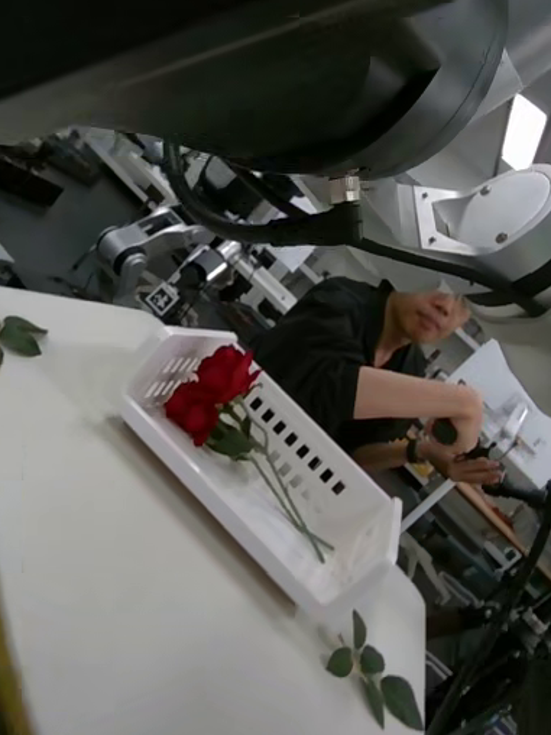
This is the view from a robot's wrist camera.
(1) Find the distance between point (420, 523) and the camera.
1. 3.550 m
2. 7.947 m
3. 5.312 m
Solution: 1
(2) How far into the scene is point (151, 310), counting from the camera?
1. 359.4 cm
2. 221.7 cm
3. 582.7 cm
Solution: 2
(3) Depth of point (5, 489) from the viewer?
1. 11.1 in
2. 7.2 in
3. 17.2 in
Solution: 3
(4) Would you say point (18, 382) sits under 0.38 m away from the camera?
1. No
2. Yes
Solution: 1
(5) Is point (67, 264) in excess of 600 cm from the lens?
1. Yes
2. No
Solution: 2
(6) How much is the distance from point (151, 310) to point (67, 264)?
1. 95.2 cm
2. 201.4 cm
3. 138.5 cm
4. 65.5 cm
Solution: 3
